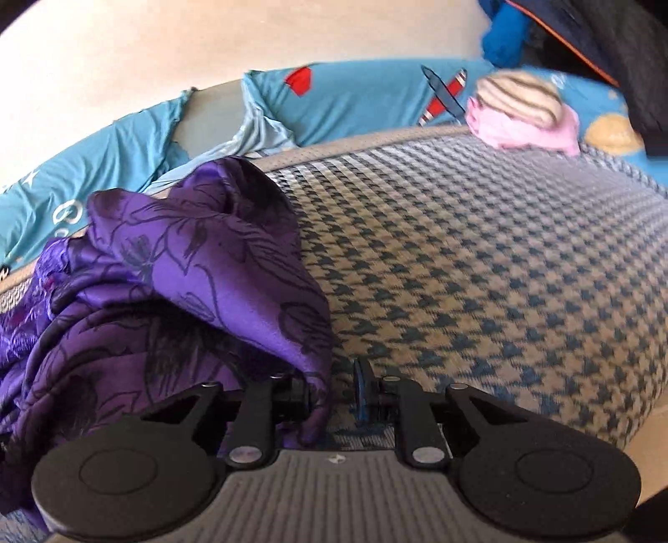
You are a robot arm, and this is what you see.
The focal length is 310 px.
### How far away from the viewer does pixel (461, 281) sit (cm)? Round it. Just the number.
23

### Which of pixel (196, 80) and pixel (567, 253) is the camera farther from?
pixel (196, 80)

### So how far away from us is pixel (406, 372) in this picture (cm)? Round it. Just the number.
18

### Quick one: depth of pixel (217, 258) (cm)? Round it. Just the number.
13

### Quick one: pixel (201, 254) nearer the lens than pixel (280, 407)? Return a boolean.
False

